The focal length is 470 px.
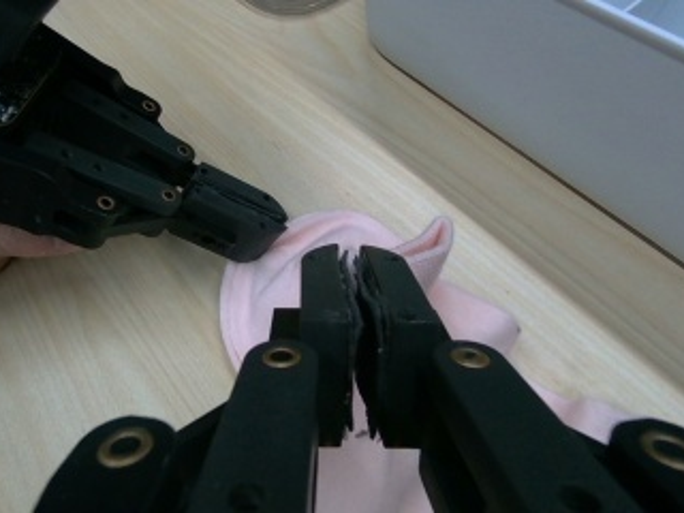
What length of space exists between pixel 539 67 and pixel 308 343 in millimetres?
151

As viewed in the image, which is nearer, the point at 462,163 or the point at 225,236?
the point at 225,236

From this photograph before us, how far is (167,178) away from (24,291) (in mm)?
87

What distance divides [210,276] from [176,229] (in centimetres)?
3.4

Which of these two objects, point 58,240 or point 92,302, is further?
point 92,302

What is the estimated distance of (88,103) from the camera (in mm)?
151

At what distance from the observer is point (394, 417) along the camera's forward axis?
0.076m

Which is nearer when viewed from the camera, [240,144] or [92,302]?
[92,302]

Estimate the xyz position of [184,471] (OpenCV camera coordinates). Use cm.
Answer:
(-2.0, 2.7, 5.7)

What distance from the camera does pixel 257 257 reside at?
186 millimetres

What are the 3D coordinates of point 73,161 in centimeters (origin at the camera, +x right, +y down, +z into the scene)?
(-8.1, -2.9, 13.4)

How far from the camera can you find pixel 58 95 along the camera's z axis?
5.76 inches

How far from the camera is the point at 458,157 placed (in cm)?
21.8

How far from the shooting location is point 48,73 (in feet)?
0.470

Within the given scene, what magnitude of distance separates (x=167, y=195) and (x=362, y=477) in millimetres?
111

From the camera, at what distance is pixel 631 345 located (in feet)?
0.578

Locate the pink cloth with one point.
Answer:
(270, 306)

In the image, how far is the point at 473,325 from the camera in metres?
0.170
